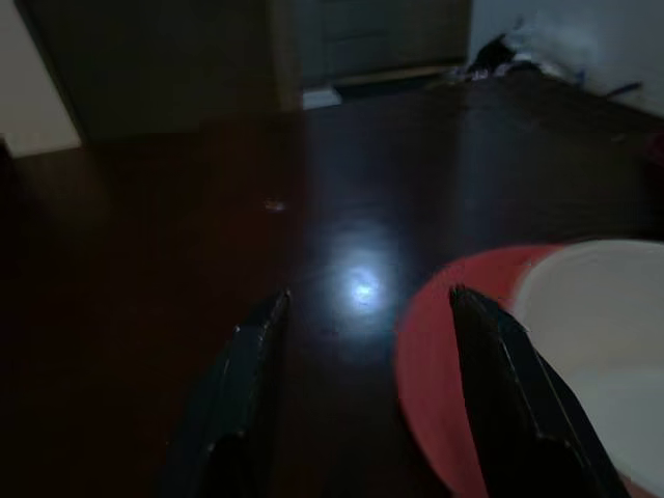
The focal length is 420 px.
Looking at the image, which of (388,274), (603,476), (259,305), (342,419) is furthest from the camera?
(388,274)

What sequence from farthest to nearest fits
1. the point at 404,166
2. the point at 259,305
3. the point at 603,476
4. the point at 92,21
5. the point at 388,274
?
the point at 92,21, the point at 404,166, the point at 388,274, the point at 259,305, the point at 603,476

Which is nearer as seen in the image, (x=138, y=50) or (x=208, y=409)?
(x=208, y=409)

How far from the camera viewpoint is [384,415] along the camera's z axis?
205 millimetres

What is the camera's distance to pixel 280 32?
2.905 ft

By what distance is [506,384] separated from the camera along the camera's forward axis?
0.253ft

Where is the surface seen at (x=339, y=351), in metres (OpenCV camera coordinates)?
(0.003, 0.060, 0.244)

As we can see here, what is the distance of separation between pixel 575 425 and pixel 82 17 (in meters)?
1.04

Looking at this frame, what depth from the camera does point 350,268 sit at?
1.013 ft

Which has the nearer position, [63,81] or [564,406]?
[564,406]

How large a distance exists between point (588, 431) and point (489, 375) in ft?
0.07

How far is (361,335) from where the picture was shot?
25.2 cm

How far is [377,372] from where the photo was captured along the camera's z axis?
0.23 m

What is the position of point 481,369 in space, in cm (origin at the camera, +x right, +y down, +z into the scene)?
(3.1, 2.6, 8.9)

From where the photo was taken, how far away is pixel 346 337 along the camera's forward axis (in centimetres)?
25.1

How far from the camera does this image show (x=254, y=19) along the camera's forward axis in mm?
870

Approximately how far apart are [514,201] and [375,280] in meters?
0.16

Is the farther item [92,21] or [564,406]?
[92,21]

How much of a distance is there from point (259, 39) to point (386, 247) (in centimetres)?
73.7

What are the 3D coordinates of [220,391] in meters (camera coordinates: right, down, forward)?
(-0.019, 0.025, 0.072)

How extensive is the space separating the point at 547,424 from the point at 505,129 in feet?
1.65

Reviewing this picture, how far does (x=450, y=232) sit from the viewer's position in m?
0.34

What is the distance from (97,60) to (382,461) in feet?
3.16
